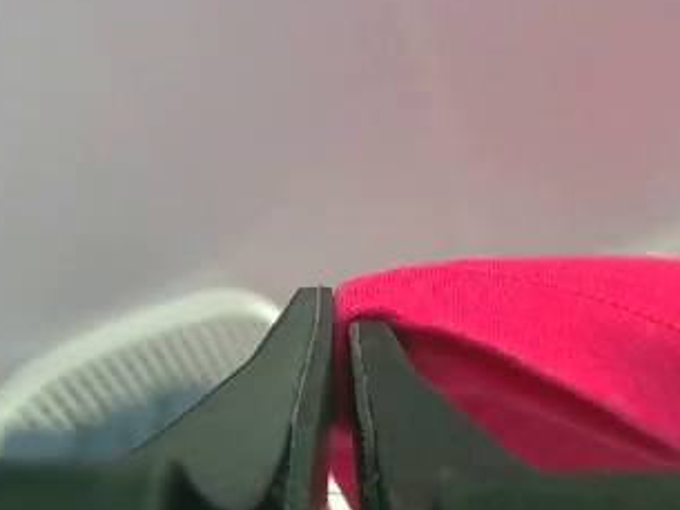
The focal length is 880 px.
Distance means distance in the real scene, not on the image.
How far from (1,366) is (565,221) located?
0.438 m

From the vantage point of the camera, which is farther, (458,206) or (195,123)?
(458,206)

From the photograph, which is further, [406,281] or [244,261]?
[244,261]

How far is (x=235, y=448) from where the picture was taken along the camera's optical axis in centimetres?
8.3

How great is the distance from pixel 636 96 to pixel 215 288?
33.1 cm

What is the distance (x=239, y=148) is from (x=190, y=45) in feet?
0.262

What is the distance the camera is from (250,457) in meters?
0.080

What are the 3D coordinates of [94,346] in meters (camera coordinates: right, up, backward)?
(-0.181, -0.067, -0.650)

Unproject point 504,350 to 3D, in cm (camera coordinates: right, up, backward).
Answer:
(2.4, -1.4, -13.1)

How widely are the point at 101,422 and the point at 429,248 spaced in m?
0.269

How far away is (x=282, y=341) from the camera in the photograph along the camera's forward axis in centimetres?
11.7

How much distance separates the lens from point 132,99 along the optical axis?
538 millimetres

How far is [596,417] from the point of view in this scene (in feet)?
0.440

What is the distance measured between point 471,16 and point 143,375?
347 mm

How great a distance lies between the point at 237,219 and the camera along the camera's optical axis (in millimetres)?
611

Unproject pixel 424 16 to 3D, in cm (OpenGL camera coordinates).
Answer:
(5.3, 14.9, -53.8)

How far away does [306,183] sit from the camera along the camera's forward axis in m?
0.603

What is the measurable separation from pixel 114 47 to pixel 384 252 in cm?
25.1

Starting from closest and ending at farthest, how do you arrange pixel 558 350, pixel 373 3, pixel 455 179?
pixel 558 350 < pixel 373 3 < pixel 455 179

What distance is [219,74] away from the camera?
53.8 cm

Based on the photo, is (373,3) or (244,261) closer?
(373,3)

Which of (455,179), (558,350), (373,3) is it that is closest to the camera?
(558,350)

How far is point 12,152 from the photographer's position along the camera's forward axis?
545 millimetres
